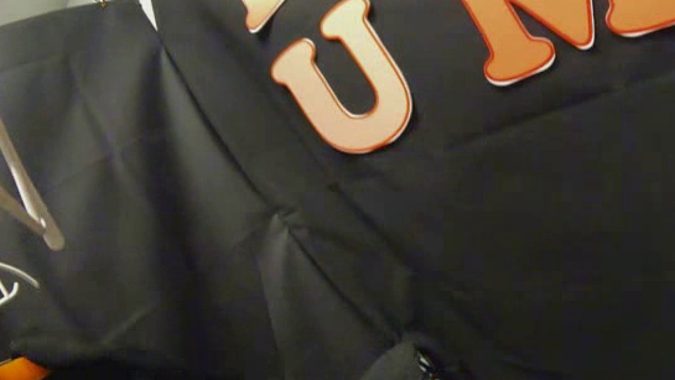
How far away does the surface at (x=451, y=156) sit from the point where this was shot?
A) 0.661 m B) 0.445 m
A
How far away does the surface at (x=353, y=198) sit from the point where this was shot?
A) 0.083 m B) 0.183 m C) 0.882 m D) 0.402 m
C
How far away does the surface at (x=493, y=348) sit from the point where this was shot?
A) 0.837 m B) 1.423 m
A
